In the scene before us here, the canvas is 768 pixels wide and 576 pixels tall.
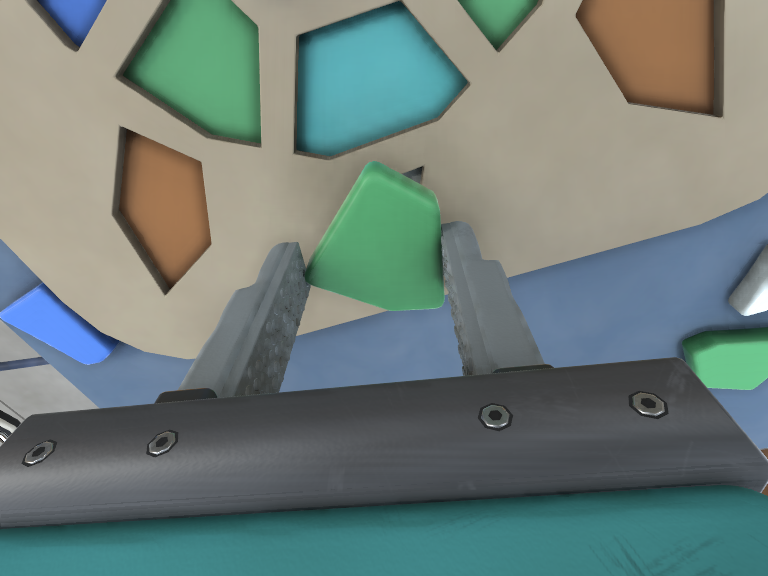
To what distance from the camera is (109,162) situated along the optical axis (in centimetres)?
17.4

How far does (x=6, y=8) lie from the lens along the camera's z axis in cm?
14.4

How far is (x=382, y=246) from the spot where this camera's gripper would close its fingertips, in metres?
0.01

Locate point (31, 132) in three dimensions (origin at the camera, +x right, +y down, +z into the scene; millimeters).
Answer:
(-144, -64, 168)

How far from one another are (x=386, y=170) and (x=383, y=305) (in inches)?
1.93

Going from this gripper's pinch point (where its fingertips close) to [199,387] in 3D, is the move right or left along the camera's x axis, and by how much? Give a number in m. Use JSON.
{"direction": "left", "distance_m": 0.036}

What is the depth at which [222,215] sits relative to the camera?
0.19 m

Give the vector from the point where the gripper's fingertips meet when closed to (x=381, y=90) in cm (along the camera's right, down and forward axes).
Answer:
(0.3, -6.7, 1.1)

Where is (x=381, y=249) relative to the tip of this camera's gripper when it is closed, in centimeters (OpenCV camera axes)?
(0.3, -0.1, -1.2)

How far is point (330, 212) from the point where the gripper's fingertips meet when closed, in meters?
0.04

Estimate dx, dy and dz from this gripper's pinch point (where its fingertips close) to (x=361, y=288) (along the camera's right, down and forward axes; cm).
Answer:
(-0.4, 1.2, -0.3)

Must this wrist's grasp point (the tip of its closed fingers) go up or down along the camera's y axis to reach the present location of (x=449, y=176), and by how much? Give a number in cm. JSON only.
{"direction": "up", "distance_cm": 3.6}

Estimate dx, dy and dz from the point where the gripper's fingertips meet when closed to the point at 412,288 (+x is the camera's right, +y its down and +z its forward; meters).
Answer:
(0.015, 0.012, -0.004)

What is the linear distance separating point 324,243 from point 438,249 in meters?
0.04

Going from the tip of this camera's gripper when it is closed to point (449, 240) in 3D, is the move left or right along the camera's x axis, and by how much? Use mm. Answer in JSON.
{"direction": "right", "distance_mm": 25}

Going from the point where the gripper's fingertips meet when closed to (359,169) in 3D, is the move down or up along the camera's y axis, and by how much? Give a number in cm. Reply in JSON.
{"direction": "up", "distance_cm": 3.9}

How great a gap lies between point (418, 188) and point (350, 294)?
1.78 inches

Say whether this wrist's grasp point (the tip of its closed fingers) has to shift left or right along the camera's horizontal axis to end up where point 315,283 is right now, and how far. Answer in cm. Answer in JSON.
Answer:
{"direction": "left", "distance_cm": 2.1}

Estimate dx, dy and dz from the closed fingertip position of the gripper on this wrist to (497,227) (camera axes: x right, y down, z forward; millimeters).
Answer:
(57, -16, 38)

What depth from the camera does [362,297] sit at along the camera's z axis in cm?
15.1
